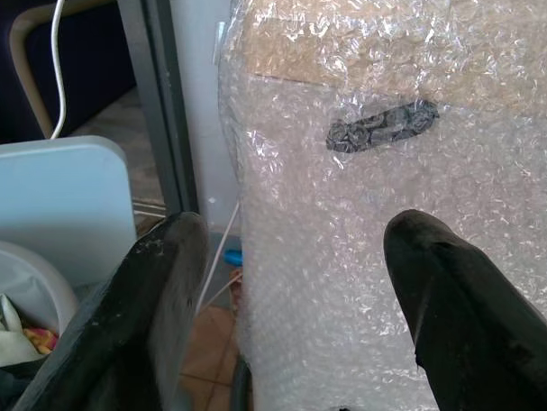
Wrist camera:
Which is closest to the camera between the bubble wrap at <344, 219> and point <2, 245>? the bubble wrap at <344, 219>
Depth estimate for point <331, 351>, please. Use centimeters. roughly 24.9 centimeters
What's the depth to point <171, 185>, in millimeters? roughly 935 millimeters
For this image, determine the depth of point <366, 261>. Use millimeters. roughly 202 millimeters
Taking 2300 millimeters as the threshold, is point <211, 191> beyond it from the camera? nope
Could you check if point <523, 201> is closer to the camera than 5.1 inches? nope
